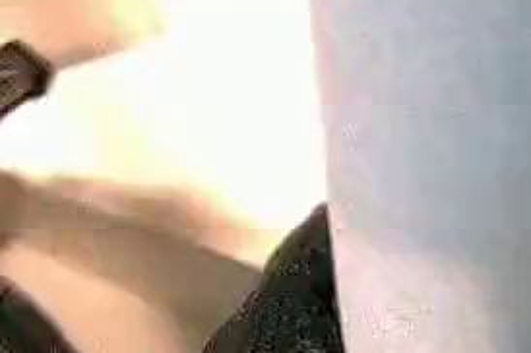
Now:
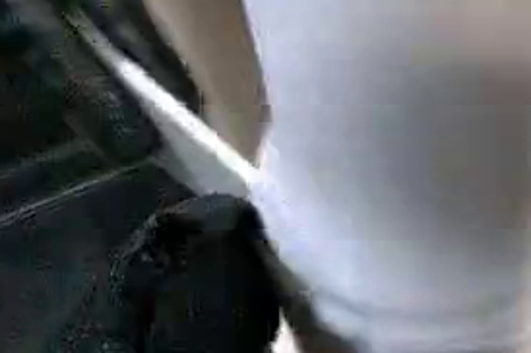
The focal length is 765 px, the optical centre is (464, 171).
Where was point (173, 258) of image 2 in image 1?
on the gripper
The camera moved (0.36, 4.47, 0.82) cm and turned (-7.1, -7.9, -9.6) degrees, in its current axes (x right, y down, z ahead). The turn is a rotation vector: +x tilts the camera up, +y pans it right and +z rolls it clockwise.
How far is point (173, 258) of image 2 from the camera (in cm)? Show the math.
In image 1: it moves with the camera, so can't triangulate
Depth ≈ 8.1 cm
